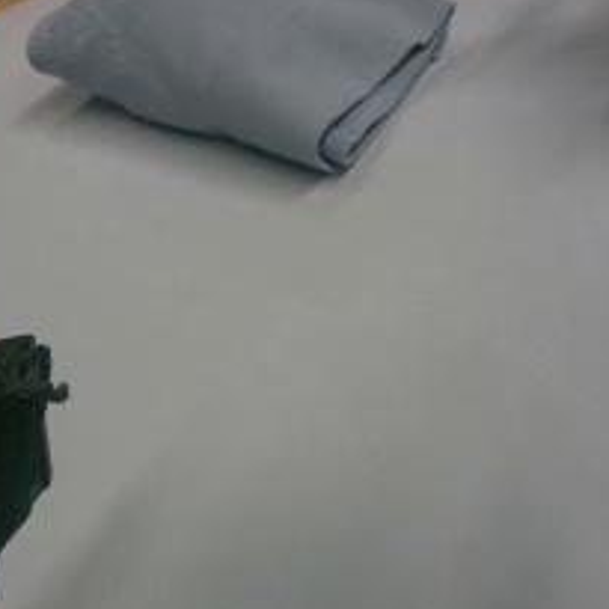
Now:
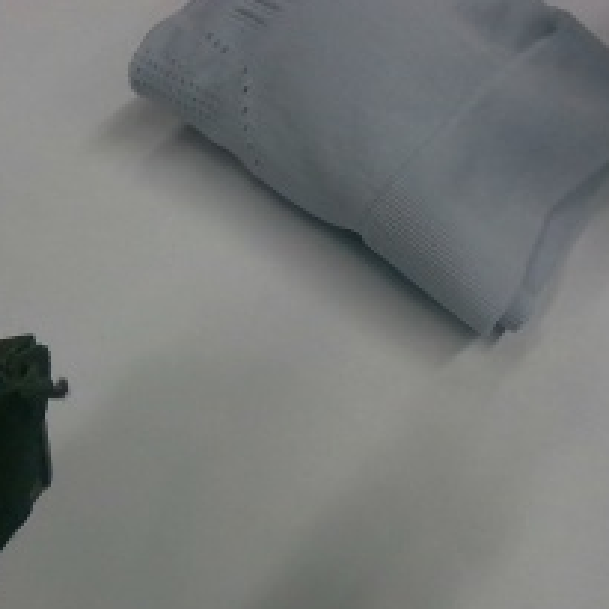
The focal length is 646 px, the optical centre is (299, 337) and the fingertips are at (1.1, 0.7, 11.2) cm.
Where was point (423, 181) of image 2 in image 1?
[248, 61]
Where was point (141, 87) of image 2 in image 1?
[37, 61]
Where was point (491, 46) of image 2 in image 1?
out of view
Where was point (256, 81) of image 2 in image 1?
[117, 28]
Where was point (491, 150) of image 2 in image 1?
[306, 42]
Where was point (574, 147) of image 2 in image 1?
[381, 39]
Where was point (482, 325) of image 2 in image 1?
[314, 157]
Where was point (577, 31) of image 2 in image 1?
out of view
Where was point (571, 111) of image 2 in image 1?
[373, 16]
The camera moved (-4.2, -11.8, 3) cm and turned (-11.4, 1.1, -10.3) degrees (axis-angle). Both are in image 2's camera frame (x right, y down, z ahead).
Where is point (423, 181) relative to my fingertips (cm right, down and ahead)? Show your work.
Same point in image 1: (248, 61)
Lens distortion: small
Corrected for the turn = (248, 61) rotated by (11.4, -1.1, 10.3) degrees = (297, -114)
Shift in y = -114 - 181 = -295 px
Pixels from centre = -114 - 337 = -451 px
Depth = (focal length · move down - pixels from centre · move ahead) / shift = (646 · (-11.8) - (-451) · 3) / (-295) = (-7622.8 - (-1353)) / (-295) = -6269.8 / (-295) = 21.3 cm
Right of the camera = (x - centre x) · depth / focal length = (423 - 299) · 21.3 / 646 = 4.1 cm
Down from the camera = (y - centre y) · depth / focal length = (181 - 337) · 21.3 / 646 = -5.1 cm
From the fingertips = (right, down, depth) - fingertips = (4.1, -5.1, 21.3) - (1.1, 0.7, 11.2) = (3.0, -5.8, 10.1) cm
Between the fingers? no
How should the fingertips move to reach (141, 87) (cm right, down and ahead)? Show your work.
Same point in image 1: (37, 61)
Lens distortion: small
Corrected for the turn = (37, 61) rotated by (11.4, -1.1, 10.3) degrees = (62, -162)
Shift in y = -162 - 87 = -249 px
Pixels from centre = -162 - 337 = -499 px
Depth = (focal length · move down - pixels from centre · move ahead) / shift = (646 · (-11.8) - (-499) · 3) / (-249) = (-7622.8 - (-1497)) / (-249) = -6125.8 / (-249) = 24.6 cm
Right of the camera = (x - centre x) · depth / focal length = (141 - 299) · 24.6 / 646 = -6.0 cm
Down from the camera = (y - centre y) · depth / focal length = (87 - 337) · 24.6 / 646 = -9.5 cm
From the fingertips = (right, down, depth) - fingertips = (-6.0, -9.5, 24.6) - (1.1, 0.7, 11.2) = (-7.1, -10.2, 13.4) cm
Between the fingers? no
